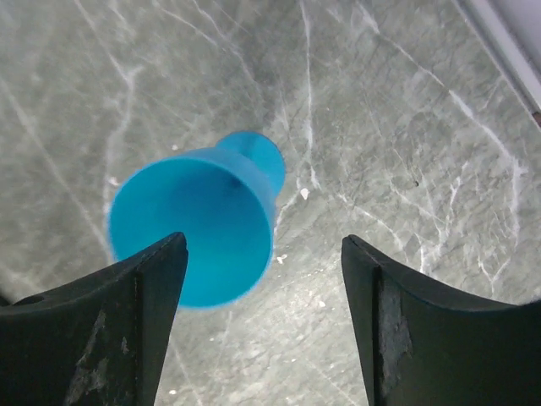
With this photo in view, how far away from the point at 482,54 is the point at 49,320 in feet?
1.104

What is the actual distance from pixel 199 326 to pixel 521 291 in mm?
340

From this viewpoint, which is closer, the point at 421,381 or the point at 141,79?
the point at 421,381

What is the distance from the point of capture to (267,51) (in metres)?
0.292

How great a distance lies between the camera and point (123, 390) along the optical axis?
89mm

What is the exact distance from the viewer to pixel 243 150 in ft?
0.977

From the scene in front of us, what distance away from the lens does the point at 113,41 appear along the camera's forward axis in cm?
30.2

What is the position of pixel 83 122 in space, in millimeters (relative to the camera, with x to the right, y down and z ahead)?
(-191, -77, 325)

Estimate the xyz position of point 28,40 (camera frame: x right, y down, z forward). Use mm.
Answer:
(-233, -150, 309)

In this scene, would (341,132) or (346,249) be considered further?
(341,132)

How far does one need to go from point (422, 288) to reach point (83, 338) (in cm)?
8.0

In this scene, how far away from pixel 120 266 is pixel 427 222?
11.30 inches

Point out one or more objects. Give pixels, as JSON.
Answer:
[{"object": "blue glass", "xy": [199, 224]}]

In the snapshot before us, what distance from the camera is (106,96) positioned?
0.316 meters

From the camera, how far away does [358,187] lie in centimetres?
31.6

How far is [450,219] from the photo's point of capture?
0.316m

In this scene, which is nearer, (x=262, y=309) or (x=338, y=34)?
(x=338, y=34)

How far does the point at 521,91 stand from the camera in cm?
28.1
